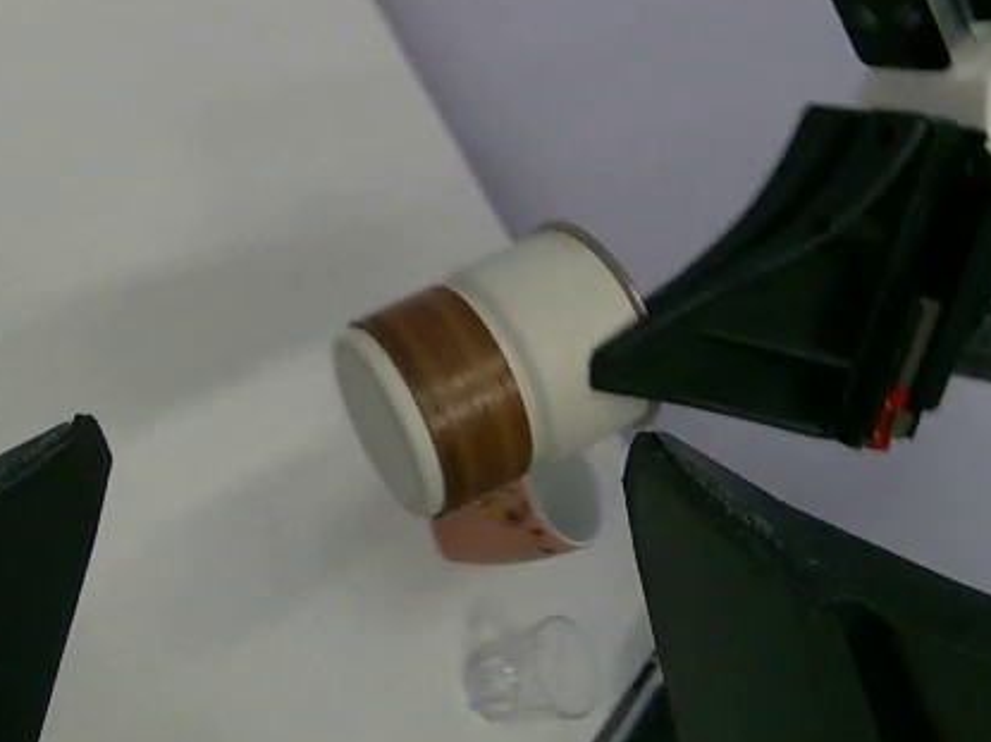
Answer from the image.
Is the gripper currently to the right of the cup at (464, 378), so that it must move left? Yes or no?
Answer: no
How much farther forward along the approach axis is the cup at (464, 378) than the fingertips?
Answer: 4 in
